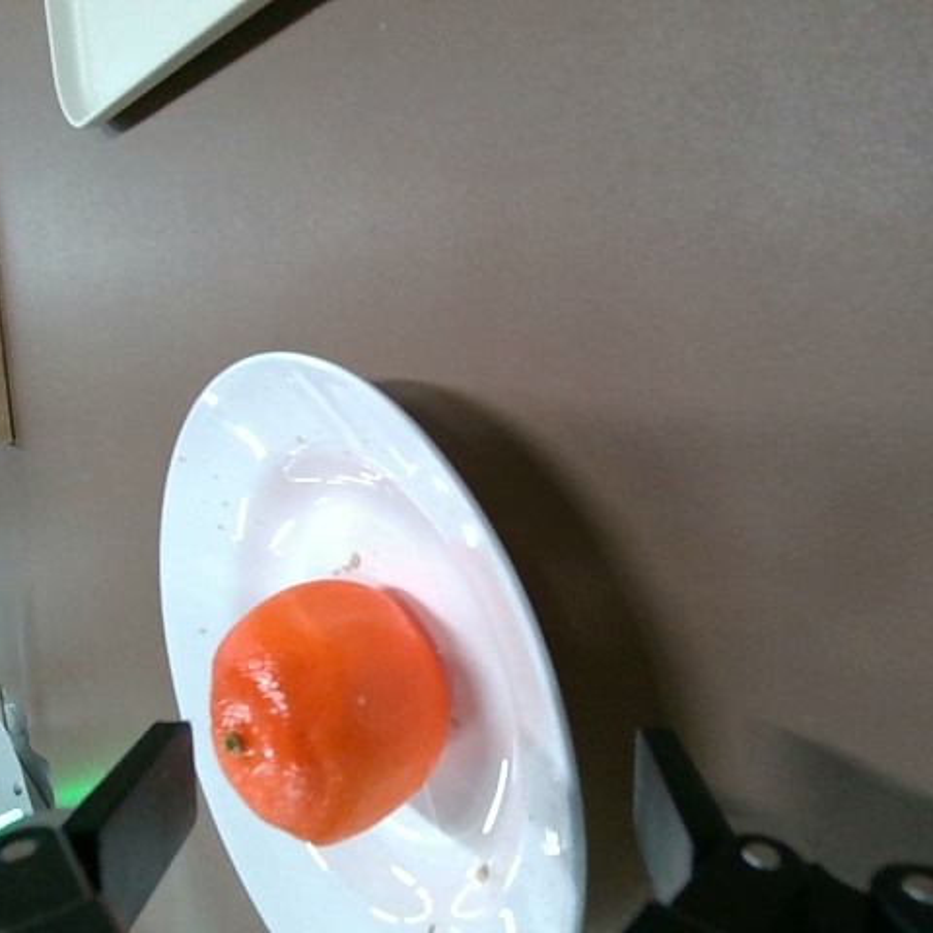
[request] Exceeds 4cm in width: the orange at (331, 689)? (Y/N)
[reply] Y
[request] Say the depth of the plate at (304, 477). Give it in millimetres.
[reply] 267mm
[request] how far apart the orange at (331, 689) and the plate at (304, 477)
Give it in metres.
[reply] 0.088m
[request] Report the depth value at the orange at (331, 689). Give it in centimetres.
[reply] 20.2cm
